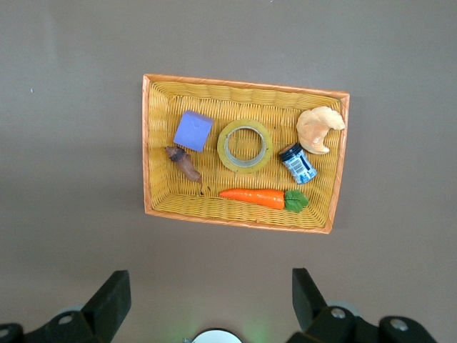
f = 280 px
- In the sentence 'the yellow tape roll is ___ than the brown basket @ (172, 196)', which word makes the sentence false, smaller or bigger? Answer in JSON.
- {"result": "bigger"}
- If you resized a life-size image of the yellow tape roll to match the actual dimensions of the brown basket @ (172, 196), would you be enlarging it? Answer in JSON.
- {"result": "yes"}
